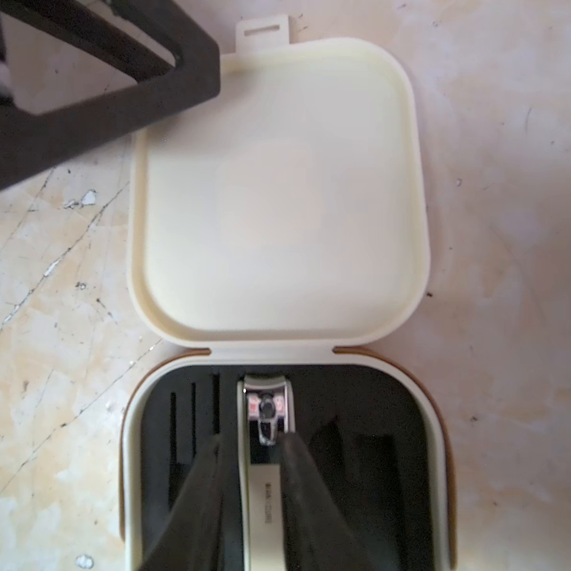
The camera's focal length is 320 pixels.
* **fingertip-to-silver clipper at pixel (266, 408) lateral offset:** 0.3 inches right.
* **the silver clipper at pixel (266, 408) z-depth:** 4.6 inches.
